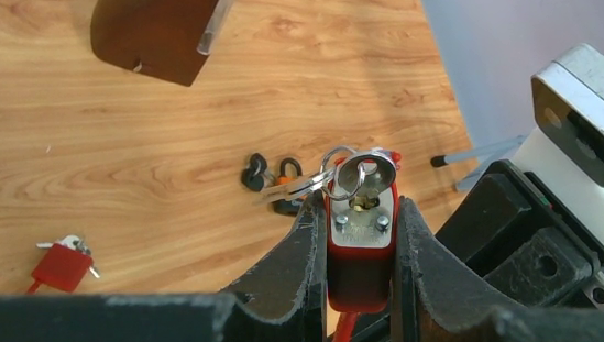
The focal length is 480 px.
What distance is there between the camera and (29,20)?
489 mm

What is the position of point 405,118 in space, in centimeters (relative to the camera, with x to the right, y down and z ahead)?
(17.3, -8.8, 77.6)

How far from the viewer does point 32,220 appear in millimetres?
444

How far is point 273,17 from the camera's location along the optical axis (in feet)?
2.199

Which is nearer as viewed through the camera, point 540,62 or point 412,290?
point 412,290

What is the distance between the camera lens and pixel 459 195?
80.3cm

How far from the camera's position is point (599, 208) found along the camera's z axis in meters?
0.172

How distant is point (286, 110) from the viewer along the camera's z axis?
2.088 ft

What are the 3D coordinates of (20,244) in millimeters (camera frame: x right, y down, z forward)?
(-233, 61, 435)

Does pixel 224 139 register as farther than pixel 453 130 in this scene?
No

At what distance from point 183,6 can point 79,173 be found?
7.22 inches

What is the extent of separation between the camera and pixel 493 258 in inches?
7.45

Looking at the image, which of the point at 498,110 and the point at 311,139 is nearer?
the point at 311,139

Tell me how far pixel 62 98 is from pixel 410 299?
1.592 ft

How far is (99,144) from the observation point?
49.2 centimetres

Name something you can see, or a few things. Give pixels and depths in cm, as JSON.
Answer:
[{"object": "red padlock", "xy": [359, 261], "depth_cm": 11.6}]

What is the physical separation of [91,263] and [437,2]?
2.642 feet
